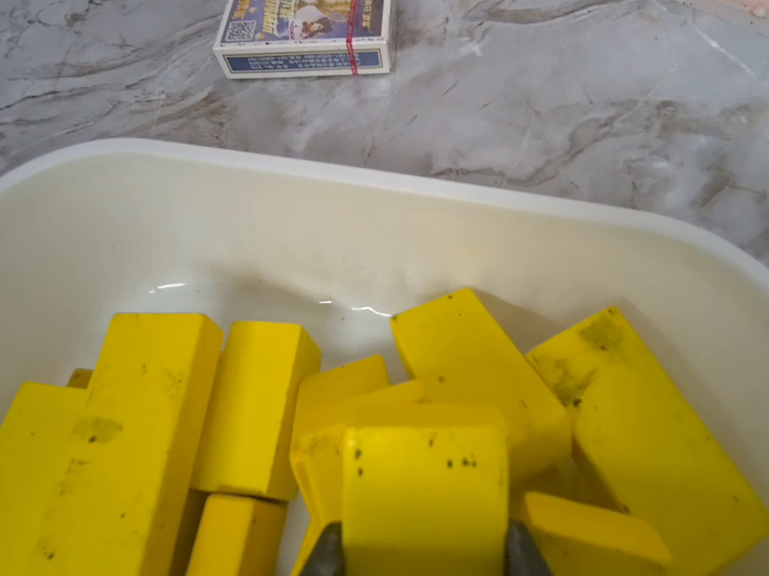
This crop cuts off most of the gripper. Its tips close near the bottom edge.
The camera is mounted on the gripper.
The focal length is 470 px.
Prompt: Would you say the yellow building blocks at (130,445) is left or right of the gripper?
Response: Relative to my fingers, the yellow building blocks at (130,445) is on my left.

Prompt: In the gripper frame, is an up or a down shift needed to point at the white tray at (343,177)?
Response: In gripper coordinates, the vertical direction toward the white tray at (343,177) is up.

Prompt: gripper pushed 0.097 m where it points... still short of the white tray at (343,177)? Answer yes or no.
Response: no

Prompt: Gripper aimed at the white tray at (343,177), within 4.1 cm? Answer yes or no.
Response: no

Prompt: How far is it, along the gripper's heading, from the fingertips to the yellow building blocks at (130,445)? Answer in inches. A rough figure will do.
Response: To be level with the yellow building blocks at (130,445), the gripper must still advance 1 in.

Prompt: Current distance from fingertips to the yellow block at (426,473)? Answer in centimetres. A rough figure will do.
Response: The separation between the fingertips and the yellow block at (426,473) measures 3 cm.

